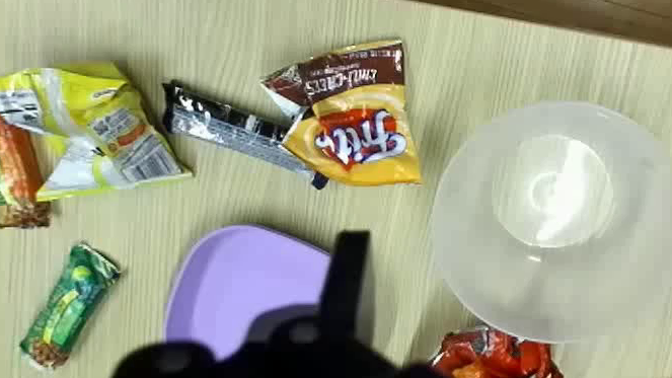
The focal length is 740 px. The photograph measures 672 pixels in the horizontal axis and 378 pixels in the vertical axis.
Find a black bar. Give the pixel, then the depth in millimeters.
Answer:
(228, 128), 659 millimeters

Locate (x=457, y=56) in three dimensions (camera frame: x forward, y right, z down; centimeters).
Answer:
(61.6, 10.3, -11.2)

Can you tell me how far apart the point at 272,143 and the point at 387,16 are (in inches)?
5.80

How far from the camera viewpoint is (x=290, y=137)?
0.62 meters

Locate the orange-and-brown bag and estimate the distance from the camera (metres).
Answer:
(357, 120), 0.622 metres

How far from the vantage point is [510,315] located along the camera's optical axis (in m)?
0.63

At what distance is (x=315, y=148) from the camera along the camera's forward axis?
617 millimetres

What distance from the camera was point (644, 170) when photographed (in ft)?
2.01

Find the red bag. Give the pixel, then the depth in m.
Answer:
[509,373], 0.655 m

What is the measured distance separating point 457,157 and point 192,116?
235 millimetres

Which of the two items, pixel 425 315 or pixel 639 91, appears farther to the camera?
pixel 425 315

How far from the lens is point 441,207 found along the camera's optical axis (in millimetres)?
620

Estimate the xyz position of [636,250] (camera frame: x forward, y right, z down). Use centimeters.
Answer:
(63.4, 26.6, 5.5)

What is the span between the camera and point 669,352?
2.154ft

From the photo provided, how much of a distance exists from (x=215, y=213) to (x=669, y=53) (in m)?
0.42

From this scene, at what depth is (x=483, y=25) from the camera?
0.60 metres

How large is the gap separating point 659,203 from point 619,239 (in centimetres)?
4.7

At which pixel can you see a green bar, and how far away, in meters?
[71, 304], 0.740 meters

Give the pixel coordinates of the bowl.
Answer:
(560, 221)

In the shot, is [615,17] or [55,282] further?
[615,17]

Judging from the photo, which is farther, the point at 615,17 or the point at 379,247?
the point at 615,17

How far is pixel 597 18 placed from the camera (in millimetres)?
1323

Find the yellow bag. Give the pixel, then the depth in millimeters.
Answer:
(92, 125), 656 millimeters
